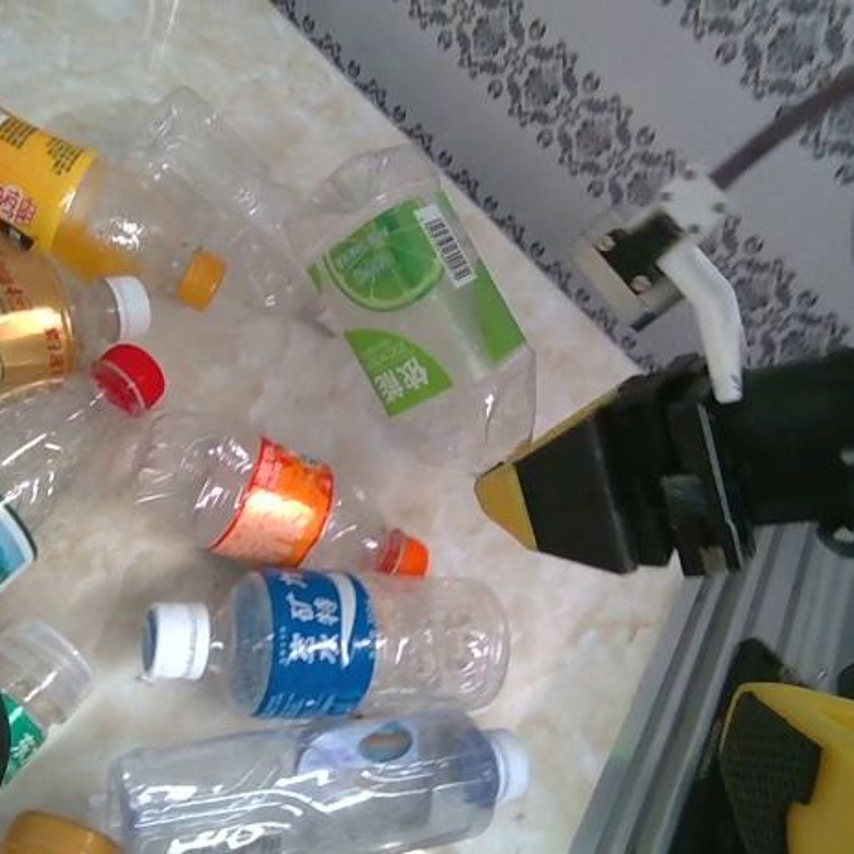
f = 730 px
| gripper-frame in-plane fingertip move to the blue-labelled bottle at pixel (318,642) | 0.018 m to the left; 0.125 m down |
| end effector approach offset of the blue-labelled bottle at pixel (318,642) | 0.158 m |
